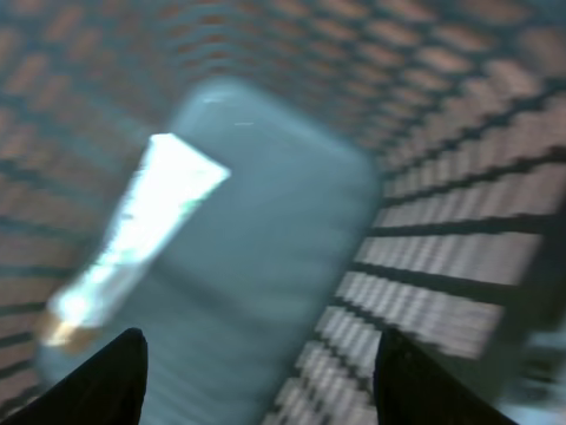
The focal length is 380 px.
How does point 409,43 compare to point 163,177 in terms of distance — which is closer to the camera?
point 409,43

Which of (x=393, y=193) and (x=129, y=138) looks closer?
(x=129, y=138)

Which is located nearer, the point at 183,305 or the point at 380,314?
the point at 380,314

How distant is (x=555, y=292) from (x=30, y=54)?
27.3 centimetres

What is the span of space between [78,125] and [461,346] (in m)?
0.274

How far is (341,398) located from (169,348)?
18.5cm

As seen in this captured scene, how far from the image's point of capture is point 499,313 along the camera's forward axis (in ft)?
0.525

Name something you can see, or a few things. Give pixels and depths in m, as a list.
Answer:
- white packet (136, 224): 0.331 m

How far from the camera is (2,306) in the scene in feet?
0.937

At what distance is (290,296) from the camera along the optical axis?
37.6 cm

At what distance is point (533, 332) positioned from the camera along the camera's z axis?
14.2 centimetres

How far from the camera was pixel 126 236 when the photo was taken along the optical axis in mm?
328

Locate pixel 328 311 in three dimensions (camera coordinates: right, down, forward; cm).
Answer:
(4.0, 8.9, 35.0)

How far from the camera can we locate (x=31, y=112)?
0.224 metres

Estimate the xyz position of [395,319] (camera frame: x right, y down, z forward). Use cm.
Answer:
(6.7, 6.4, 23.4)

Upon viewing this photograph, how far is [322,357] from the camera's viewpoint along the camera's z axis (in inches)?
12.00

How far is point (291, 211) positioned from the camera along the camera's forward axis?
0.387 metres

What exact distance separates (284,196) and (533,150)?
232 millimetres
